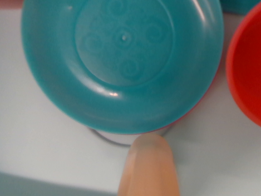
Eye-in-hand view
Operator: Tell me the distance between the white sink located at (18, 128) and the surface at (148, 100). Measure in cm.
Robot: Somewhere around 11.3 cm.
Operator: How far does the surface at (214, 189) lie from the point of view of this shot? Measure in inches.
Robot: Roughly 10.3 in from the viewpoint.
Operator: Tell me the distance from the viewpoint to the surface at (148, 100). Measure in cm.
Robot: 22.7 cm or so.
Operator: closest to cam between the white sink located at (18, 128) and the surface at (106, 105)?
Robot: The surface at (106, 105) is closer.
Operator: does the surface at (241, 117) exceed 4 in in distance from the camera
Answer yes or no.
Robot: Yes
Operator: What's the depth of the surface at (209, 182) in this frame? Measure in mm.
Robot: Approximately 263 mm.
